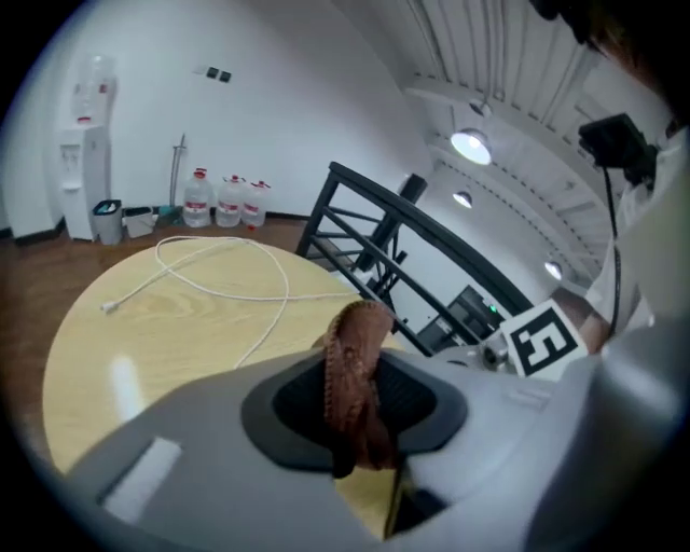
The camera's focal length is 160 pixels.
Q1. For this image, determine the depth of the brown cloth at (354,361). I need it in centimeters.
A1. I'd estimate 8.3 cm.

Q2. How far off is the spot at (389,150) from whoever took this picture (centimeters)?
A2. 218.8 cm.

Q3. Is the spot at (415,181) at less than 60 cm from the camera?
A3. no

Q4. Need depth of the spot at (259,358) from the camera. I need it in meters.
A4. 0.181 m from the camera.

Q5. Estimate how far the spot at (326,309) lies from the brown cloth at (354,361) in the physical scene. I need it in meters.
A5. My estimate is 0.234 m.

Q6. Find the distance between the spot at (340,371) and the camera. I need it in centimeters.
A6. Close to 8.1 cm.

